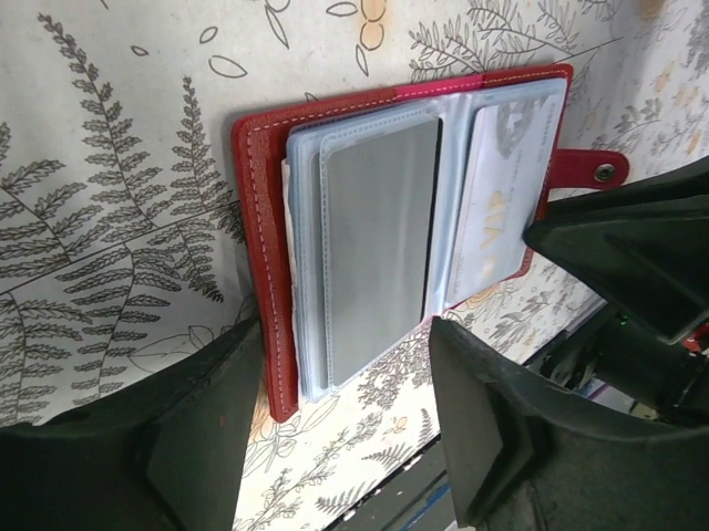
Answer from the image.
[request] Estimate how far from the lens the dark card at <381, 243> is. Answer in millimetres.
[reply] About 160 millimetres
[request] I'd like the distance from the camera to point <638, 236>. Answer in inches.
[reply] About 8.1 inches
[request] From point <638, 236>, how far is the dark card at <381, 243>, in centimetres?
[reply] About 12.2 centimetres
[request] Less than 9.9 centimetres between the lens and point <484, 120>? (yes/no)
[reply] No
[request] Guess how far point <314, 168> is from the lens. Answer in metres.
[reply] About 0.127 metres
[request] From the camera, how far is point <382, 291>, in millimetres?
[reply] About 171 millimetres
